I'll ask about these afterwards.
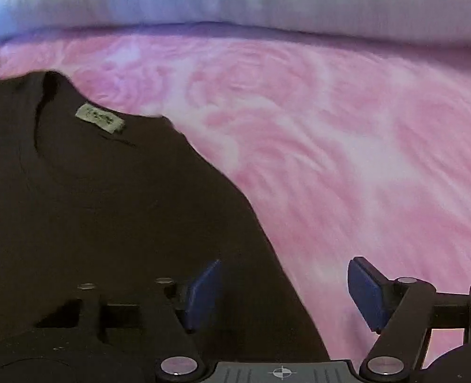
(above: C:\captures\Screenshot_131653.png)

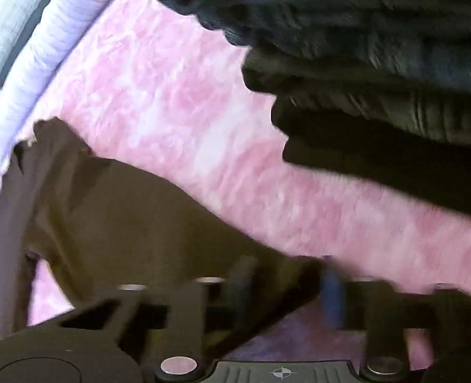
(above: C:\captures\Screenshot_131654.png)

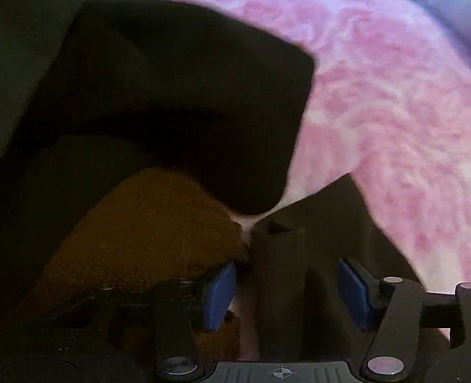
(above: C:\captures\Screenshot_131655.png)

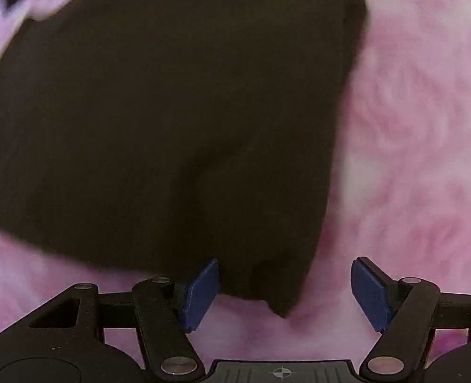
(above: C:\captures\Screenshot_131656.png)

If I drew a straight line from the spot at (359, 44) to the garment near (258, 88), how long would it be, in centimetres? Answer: ~8.0 cm
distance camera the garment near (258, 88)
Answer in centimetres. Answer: ~22.7 cm
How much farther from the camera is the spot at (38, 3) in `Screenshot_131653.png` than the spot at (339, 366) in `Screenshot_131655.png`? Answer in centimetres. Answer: 29.3 cm
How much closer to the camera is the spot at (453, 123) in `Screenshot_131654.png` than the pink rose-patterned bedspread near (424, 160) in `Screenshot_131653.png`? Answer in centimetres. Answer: 13.9 cm
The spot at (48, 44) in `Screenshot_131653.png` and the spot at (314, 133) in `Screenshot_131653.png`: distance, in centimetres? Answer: ~36.8 cm
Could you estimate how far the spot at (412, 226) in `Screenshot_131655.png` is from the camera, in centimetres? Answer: ~17.1 cm
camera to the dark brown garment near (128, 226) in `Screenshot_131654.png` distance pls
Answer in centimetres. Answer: ~27.5 cm
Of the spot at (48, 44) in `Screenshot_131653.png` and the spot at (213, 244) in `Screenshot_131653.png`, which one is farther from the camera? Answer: the spot at (48, 44) in `Screenshot_131653.png`
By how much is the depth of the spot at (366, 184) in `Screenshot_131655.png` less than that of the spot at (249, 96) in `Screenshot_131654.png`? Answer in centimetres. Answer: 4.1 cm
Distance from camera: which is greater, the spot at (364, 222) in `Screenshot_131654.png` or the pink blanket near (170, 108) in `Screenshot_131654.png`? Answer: the pink blanket near (170, 108) in `Screenshot_131654.png`
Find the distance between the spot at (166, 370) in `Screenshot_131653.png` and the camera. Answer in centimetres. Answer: ~5.6 cm
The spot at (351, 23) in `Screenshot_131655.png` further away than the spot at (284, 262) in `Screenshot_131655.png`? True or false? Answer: true
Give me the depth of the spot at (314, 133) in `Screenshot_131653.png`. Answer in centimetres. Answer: ~24.2 cm
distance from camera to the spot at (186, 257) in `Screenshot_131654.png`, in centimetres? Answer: ~19.9 cm
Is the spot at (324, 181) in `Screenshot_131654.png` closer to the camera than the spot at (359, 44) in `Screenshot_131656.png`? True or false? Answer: true
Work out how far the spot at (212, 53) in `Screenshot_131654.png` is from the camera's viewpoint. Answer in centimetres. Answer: ~27.1 cm
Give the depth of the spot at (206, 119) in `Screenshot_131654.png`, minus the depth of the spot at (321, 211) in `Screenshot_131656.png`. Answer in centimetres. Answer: 6.2 cm
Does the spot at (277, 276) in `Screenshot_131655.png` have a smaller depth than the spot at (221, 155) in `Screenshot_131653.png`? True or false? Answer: true
